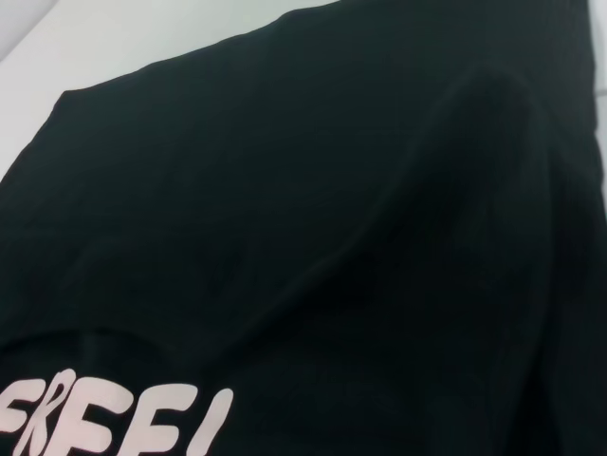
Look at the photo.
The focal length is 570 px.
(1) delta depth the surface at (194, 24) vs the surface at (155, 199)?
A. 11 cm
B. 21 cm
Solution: B.
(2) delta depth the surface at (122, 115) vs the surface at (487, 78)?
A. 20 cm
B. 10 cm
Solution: A.
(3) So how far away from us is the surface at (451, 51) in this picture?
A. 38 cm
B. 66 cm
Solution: A.
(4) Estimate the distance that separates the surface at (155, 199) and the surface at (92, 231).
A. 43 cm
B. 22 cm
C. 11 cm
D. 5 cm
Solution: D.
